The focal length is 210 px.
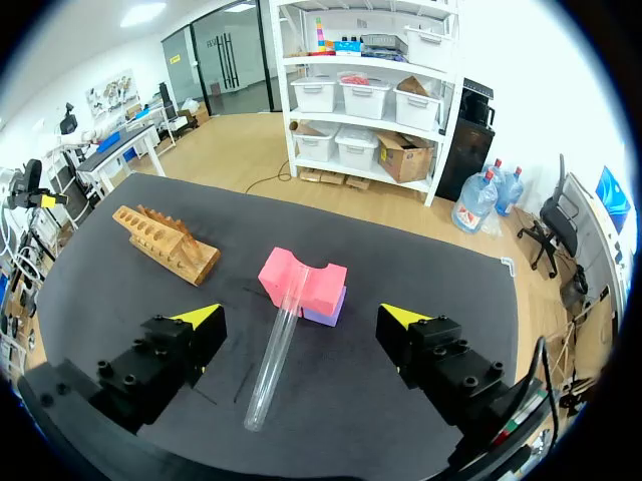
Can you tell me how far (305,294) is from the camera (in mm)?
199

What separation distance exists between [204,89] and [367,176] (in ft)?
12.364

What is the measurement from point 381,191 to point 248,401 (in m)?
1.623

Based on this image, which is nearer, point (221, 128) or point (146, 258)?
point (146, 258)

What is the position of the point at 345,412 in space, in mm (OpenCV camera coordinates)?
(41, 197, 167)

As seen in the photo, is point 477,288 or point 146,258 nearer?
point 477,288

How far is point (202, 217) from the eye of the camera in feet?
1.265

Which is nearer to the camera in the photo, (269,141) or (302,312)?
(302,312)

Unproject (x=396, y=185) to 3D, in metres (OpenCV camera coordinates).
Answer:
(0.730, -0.389, 1.609)

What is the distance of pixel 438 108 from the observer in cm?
117.1

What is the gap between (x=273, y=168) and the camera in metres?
1.920

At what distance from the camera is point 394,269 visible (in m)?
0.287

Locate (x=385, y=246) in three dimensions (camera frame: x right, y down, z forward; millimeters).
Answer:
(121, 20, 315)

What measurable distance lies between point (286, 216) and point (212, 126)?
366.2 centimetres

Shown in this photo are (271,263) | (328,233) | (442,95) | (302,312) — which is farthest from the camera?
(442,95)

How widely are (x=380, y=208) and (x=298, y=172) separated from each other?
30.78 inches

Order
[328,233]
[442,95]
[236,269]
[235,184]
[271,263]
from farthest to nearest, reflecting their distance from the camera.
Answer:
[235,184], [442,95], [328,233], [236,269], [271,263]

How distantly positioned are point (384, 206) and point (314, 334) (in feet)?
4.537

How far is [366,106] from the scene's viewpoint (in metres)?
1.103

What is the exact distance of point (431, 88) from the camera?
1.130 metres

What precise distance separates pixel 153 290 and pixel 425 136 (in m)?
1.452

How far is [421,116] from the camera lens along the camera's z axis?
993mm

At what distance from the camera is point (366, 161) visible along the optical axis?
1418mm
